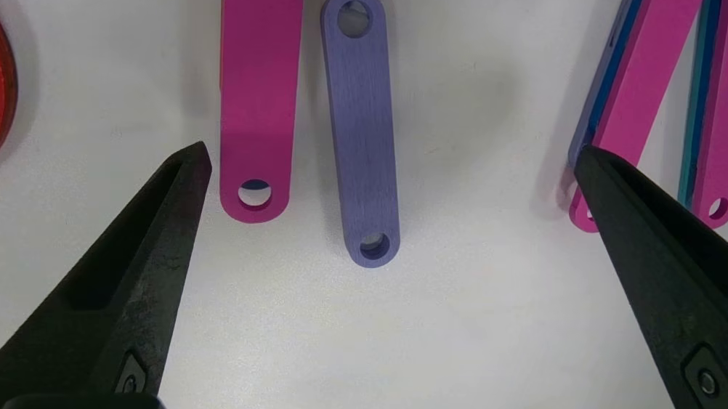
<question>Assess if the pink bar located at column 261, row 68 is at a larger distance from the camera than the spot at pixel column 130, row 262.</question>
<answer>Yes.</answer>
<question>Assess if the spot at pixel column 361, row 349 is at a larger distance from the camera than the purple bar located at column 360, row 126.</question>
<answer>Yes.</answer>
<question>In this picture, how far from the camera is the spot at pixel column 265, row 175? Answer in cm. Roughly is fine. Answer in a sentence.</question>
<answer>From the viewpoint of this photo, the spot at pixel column 265, row 175 is 13 cm away.</answer>
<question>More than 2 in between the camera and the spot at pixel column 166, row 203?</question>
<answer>Yes.</answer>
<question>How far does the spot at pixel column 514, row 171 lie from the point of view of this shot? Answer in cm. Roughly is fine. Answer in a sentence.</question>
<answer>In camera coordinates, the spot at pixel column 514, row 171 has a depth of 17 cm.</answer>
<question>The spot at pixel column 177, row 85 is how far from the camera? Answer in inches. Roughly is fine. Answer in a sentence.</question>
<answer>The spot at pixel column 177, row 85 is at a depth of 5 in.</answer>
